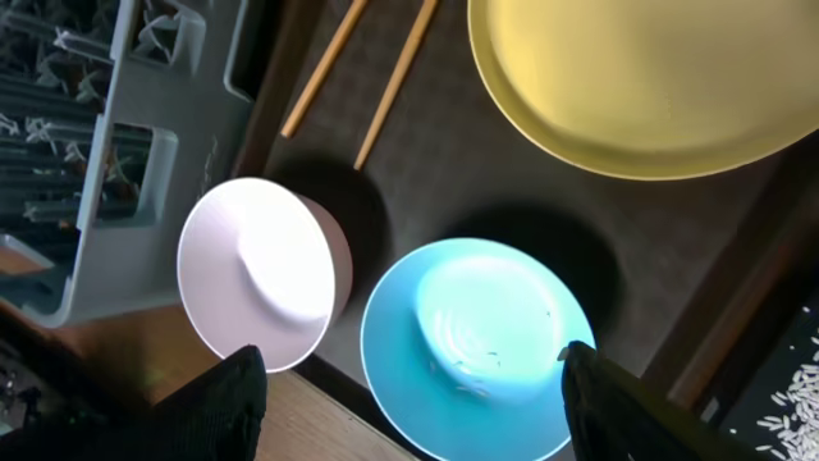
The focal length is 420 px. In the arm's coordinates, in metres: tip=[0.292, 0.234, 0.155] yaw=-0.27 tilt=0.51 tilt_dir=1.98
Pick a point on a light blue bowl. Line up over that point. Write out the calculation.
Light blue bowl: pixel (474, 315)
Where the gripper would land: (497, 280)
Error right in the picture ≈ -0.014 m
Error up in the picture ≈ -0.024 m
Picture right, in the arm's axes = (cos(yaw), sin(yaw)) = (cos(-0.27), sin(-0.27)) = (0.964, -0.267)
Picture up, in the arm's axes = (-sin(yaw), cos(yaw)) = (0.267, 0.964)
Move = error right × picture right + error up × picture up = -0.014 × (0.964, -0.267) + (-0.024) × (0.267, 0.964) = (-0.020, -0.019) m
Target = tip + move = (0.292, 0.234) + (-0.020, -0.019) = (0.272, 0.215) m
Length of the move = √((-0.020)² + (-0.019)²) = 0.028 m
Lined up before moving (within 0.02 m)? 0.028 ≥ 0.02, so no
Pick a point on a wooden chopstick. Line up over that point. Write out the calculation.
Wooden chopstick: pixel (405, 53)
Where the gripper would land: (497, 280)
Error right in the picture ≈ -0.058 m
Error up in the picture ≈ 0.137 m
Picture right, in the arm's axes = (cos(yaw), sin(yaw)) = (cos(-0.27), sin(-0.27)) = (0.964, -0.267)
Picture up, in the arm's axes = (-sin(yaw), cos(yaw)) = (0.267, 0.964)
Move = error right × picture right + error up × picture up = -0.058 × (0.964, -0.267) + 0.137 × (0.267, 0.964) = (-0.019, 0.148) m
Target = tip + move = (0.292, 0.234) + (-0.019, 0.148) = (0.273, 0.382) m
Length of the move = √((-0.019)² + 0.148²) = 0.149 m
Lined up before moving (within 0.02 m)? 0.149 ≥ 0.02, so no
